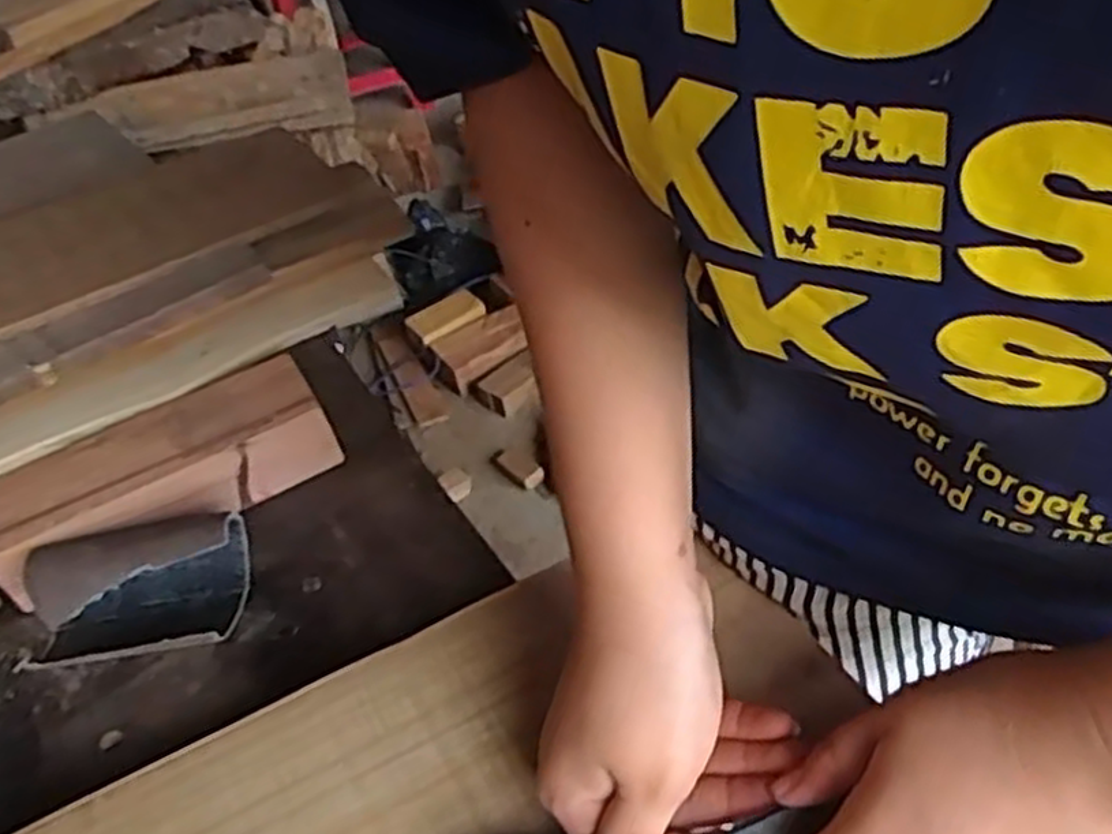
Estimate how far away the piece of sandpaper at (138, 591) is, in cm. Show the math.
Edges: (31, 604), (252, 570)
Physical size ~ 10.9 cm
Size in the image = sqrt((252 - 31)**2 + (604 - 570)**2) = 224 px
Focal length ~ 960 px
Depth = focal length * physical size / size in the image = 960 * 10.9 / 224 = 46.7 cm
